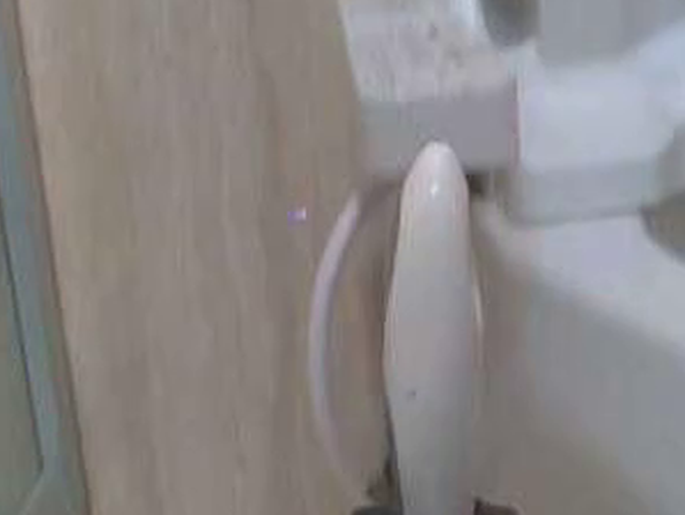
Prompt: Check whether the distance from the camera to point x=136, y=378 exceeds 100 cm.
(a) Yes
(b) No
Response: b

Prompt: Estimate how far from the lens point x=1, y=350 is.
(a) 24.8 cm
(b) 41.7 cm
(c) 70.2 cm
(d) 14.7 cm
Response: c

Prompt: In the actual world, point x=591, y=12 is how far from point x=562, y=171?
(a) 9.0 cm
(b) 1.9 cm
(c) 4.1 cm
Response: a

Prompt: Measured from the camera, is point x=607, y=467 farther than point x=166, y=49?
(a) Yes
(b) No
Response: b

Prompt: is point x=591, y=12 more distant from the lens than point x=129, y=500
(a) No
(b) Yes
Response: a

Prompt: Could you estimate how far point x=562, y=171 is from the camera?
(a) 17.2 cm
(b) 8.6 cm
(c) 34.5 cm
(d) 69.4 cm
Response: c

